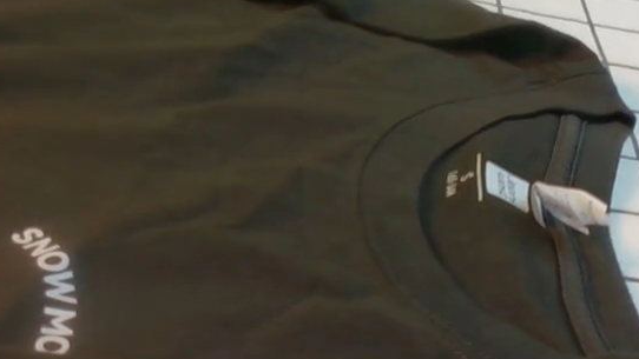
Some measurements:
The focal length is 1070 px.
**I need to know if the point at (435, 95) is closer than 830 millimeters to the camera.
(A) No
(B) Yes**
(B) Yes

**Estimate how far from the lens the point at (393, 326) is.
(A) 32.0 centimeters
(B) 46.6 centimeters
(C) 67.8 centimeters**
(A) 32.0 centimeters

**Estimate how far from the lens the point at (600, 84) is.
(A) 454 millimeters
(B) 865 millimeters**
(A) 454 millimeters

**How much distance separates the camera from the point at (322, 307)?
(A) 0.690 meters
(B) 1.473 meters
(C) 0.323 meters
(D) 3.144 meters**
(C) 0.323 meters

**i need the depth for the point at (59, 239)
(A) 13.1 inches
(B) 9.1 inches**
(A) 13.1 inches

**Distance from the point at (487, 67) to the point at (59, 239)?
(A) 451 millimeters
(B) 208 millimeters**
(B) 208 millimeters

